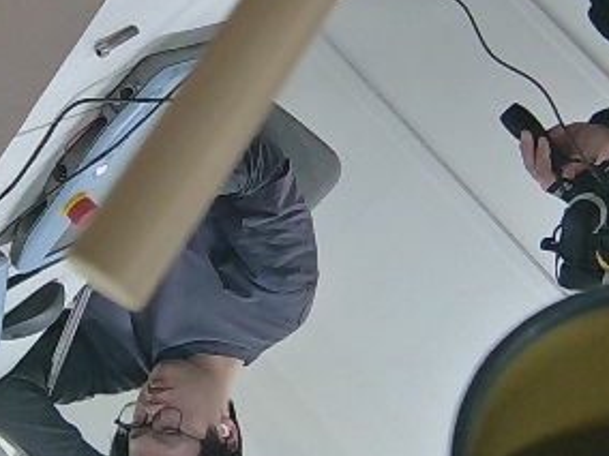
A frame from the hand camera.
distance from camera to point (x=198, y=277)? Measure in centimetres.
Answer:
159.5 cm
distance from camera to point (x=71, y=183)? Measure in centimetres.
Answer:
88.1 cm
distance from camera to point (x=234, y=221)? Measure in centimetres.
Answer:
159.6 cm
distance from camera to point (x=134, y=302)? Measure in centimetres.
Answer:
9.8 cm
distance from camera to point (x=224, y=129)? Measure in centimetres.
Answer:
10.3 cm
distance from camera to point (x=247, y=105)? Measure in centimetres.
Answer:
10.5 cm
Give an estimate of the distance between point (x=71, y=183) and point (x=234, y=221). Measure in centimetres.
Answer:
72.3 cm
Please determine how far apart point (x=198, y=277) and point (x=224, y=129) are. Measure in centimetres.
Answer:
150.3 cm
